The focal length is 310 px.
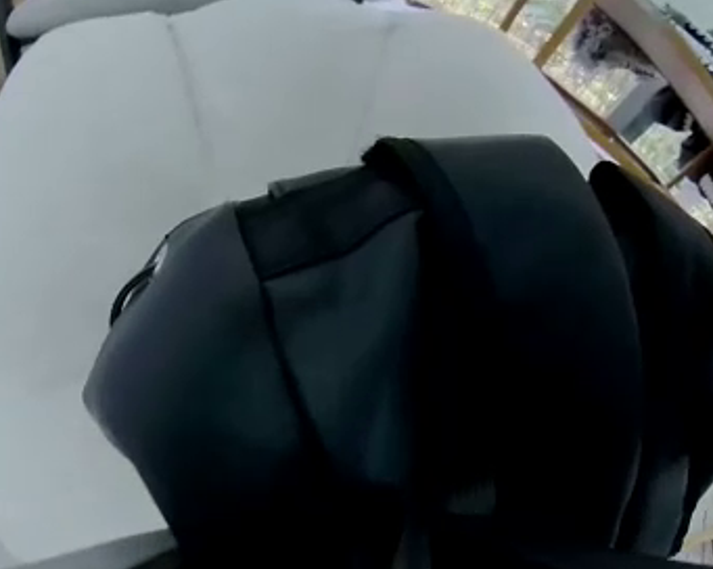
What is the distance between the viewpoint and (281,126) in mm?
358

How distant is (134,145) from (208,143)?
7.8 centimetres

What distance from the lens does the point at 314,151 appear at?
375 mm

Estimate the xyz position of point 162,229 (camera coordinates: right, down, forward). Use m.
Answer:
(-0.205, -0.067, 0.311)

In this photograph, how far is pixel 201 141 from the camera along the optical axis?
0.33 meters

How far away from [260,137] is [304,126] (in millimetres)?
53

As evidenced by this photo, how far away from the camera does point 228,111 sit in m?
0.33

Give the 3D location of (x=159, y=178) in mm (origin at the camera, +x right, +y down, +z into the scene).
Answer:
(-205, -122, 308)

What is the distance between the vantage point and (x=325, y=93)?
1.212ft

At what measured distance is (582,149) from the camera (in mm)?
492

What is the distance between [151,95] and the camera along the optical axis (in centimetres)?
29.3

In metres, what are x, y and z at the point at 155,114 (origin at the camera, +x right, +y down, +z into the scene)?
(-0.208, -0.194, 0.299)

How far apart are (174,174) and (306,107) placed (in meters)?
0.17

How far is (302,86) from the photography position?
359mm

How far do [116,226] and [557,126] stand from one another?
637 mm

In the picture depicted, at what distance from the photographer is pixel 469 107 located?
0.43 m
